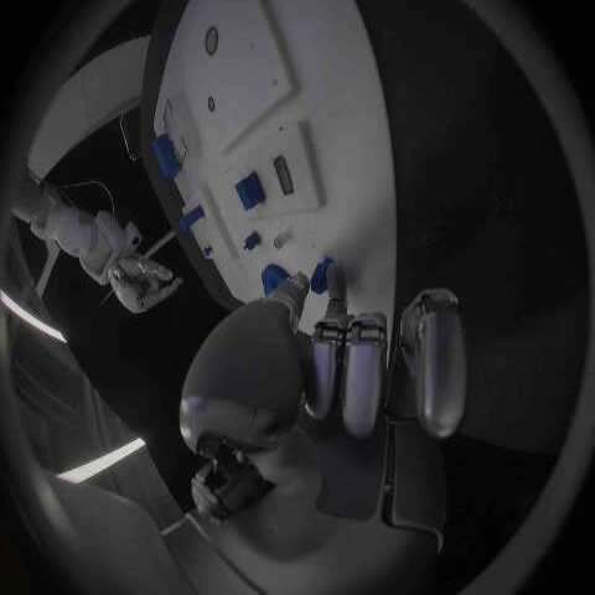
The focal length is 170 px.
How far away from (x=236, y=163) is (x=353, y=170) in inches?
4.37

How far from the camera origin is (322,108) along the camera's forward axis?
79mm

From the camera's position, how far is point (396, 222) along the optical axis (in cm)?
9.4

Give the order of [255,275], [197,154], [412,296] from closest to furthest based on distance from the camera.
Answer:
[412,296]
[197,154]
[255,275]

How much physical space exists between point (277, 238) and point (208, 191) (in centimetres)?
13.7

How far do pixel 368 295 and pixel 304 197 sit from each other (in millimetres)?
85

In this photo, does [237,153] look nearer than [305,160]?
No

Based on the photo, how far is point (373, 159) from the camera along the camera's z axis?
0.267 feet

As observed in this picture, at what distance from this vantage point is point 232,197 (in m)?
0.168

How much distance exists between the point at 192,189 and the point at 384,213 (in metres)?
0.288

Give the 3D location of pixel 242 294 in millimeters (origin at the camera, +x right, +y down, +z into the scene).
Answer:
(-121, -6, 340)

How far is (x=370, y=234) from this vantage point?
0.365ft

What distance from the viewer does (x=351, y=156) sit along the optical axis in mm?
88

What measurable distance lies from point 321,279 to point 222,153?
5.71 inches

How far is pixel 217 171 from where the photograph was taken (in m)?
0.169

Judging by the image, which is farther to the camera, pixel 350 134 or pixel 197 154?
pixel 197 154

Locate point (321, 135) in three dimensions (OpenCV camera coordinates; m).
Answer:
(0.014, -0.084, 0.090)

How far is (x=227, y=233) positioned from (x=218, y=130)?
0.122m

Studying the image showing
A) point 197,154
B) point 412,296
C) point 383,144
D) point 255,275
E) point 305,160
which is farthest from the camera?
point 255,275

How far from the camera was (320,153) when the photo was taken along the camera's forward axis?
0.321 ft

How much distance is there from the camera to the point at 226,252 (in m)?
0.246

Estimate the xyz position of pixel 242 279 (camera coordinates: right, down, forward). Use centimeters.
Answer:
(-10.5, -2.7, 29.6)

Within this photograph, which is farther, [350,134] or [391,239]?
[391,239]
